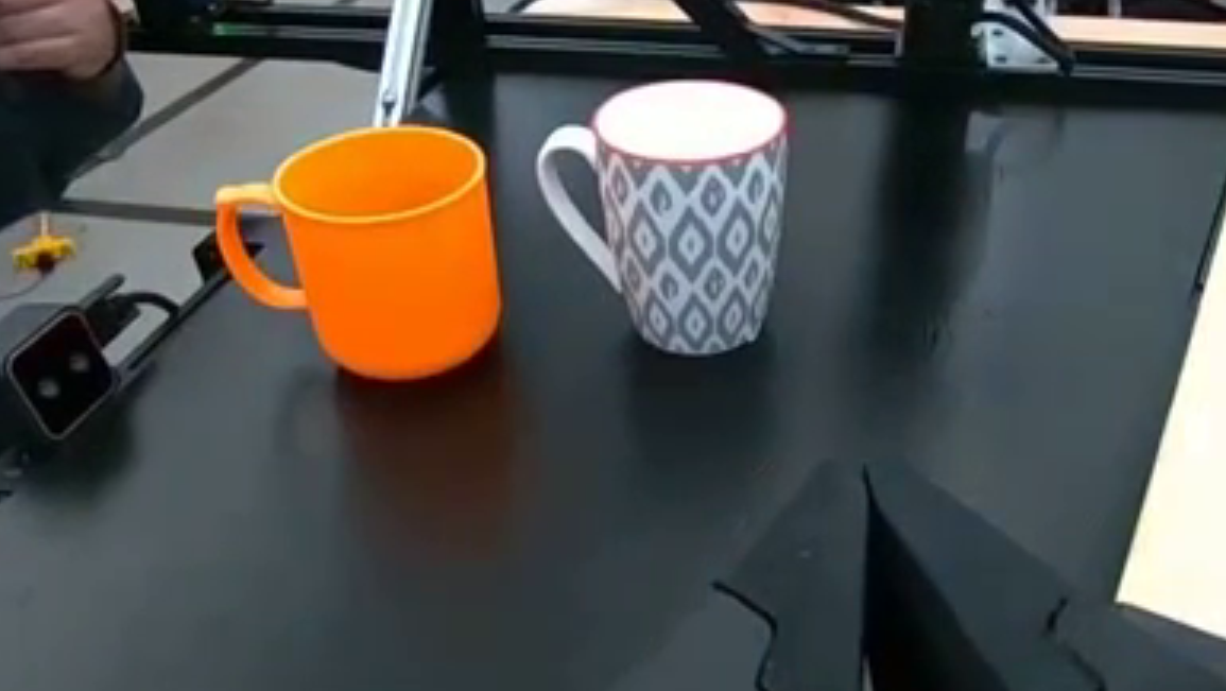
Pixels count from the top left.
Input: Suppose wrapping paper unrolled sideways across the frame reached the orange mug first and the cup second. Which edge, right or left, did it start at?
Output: left
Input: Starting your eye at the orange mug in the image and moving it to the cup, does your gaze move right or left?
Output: right
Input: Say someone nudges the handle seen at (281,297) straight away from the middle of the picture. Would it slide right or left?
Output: left
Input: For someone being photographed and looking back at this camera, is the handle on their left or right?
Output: right
